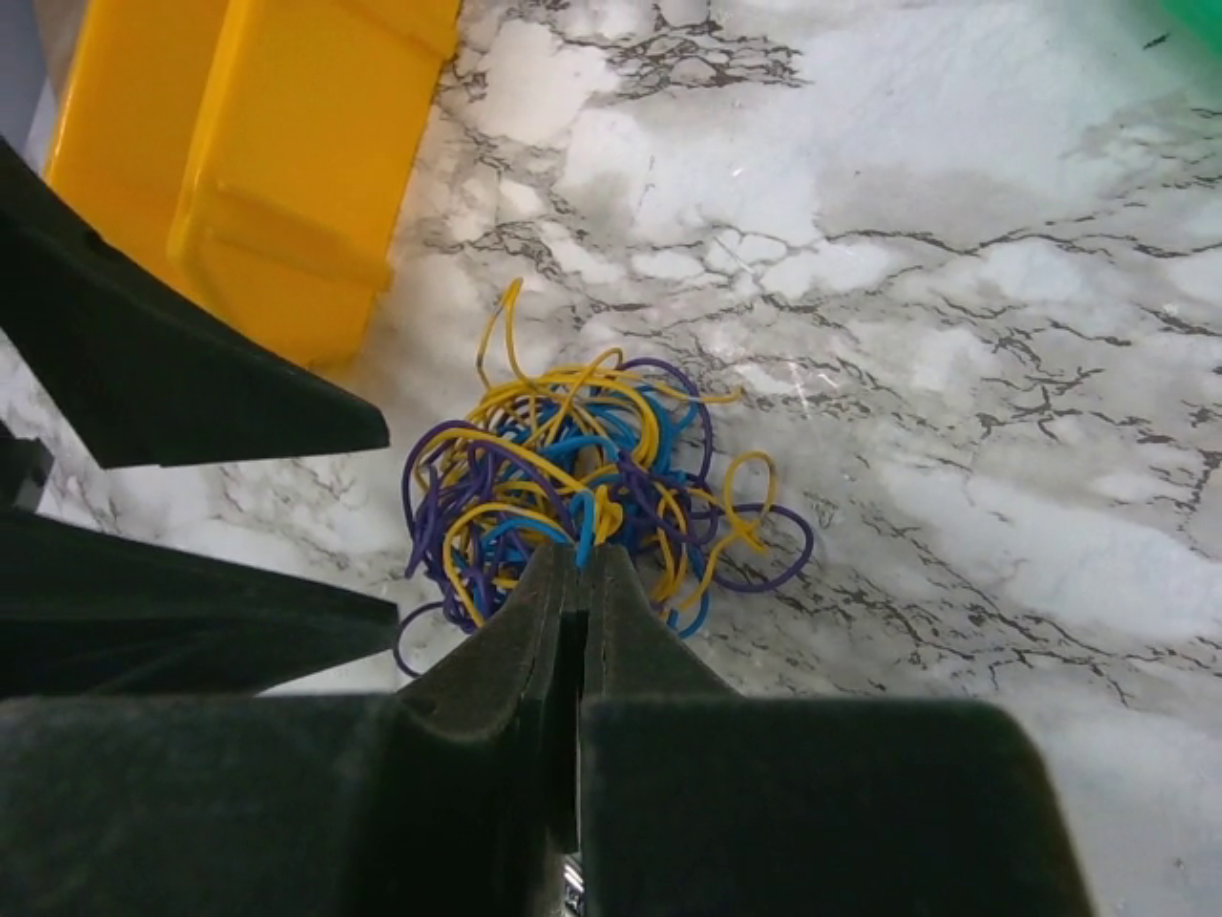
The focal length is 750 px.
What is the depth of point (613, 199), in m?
0.23
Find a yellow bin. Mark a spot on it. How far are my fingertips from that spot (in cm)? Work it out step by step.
Where the fingertips would meet: at (585, 562), depth ~ 14.9 cm
Yellow bin: at (239, 134), depth ~ 22.5 cm
Ahead = object depth - fingertip depth = 22.5 - 14.9 = 7.6 cm
Right of the fingertips ~ -10.8 cm
Down from the fingertips ~ -11.9 cm
Total distance = sqrt(ahead**2 + right**2 + down**2) = sqrt(7.6**2 + (-10.8)**2 + (-11.9)**2) = 17.8 cm
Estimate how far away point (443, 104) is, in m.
0.28
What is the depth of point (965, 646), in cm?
16.7
